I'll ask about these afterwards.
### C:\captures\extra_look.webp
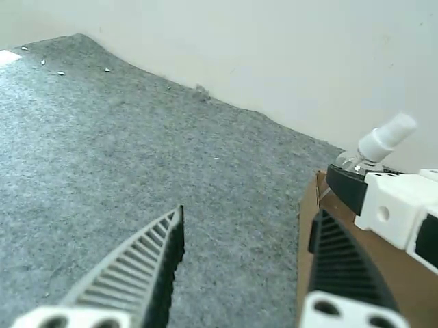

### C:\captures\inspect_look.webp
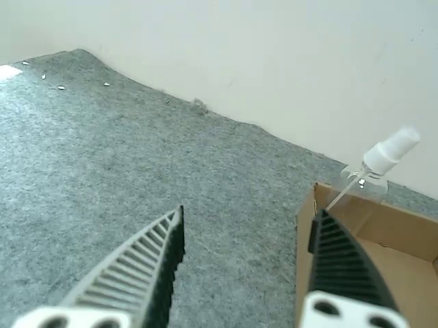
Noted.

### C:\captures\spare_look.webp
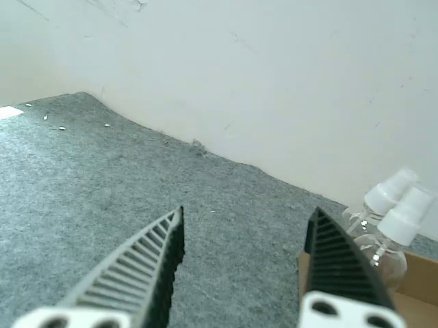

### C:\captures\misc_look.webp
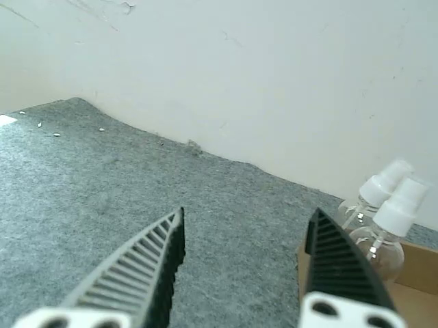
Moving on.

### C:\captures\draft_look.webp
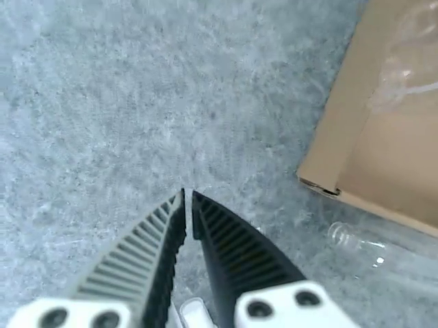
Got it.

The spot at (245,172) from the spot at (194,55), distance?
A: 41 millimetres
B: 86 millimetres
B
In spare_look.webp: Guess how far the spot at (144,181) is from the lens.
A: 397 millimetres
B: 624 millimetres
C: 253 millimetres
A
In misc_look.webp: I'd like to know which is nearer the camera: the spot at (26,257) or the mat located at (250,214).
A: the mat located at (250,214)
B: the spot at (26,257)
B
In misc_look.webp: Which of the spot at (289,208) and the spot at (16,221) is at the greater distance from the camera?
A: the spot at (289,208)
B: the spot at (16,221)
A
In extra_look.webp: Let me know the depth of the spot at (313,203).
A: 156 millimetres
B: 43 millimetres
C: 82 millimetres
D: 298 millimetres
D
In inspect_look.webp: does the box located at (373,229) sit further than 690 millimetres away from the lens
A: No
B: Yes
A
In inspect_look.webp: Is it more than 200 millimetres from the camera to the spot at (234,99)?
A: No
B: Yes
B
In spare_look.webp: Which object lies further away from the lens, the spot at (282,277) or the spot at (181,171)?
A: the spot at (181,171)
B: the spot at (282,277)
A
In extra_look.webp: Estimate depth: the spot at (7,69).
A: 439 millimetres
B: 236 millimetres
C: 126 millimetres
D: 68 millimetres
A
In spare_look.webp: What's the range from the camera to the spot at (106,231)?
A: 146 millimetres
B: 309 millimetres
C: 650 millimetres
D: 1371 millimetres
B
